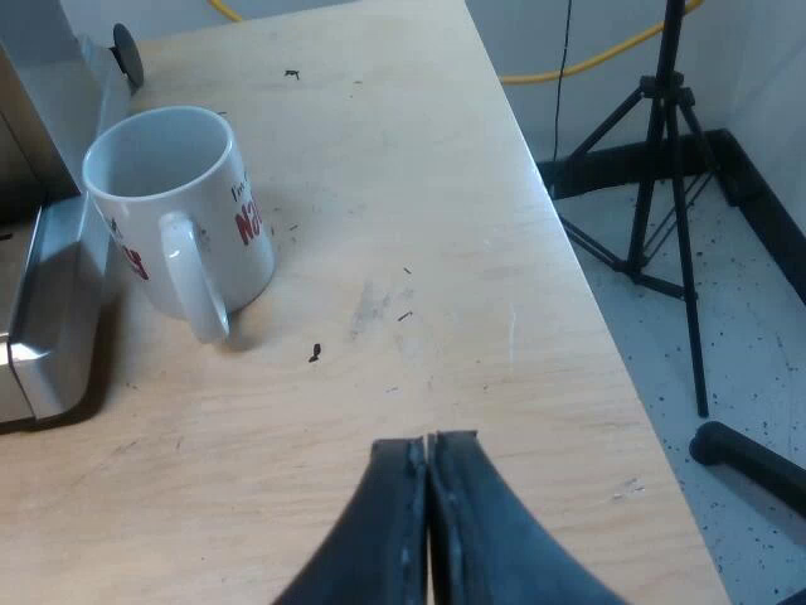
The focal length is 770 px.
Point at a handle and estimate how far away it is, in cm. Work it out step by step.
Location: (197, 293)
Edge pixels: (167, 214), (216, 340)
Size in pixels = √((216 - 167)² + (340 - 214)²) = 135 px
Actual size ≈ 7.0 cm
Depth = focal length · actual size / size in pixels = 770 · 7.0 / 135 = 39.9 cm
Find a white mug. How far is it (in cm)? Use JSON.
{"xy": [185, 261], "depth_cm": 38.1}
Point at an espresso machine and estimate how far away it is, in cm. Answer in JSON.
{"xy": [68, 87], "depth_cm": 48.1}
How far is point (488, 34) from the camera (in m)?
1.151
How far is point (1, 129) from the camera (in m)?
0.427
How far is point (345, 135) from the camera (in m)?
0.569
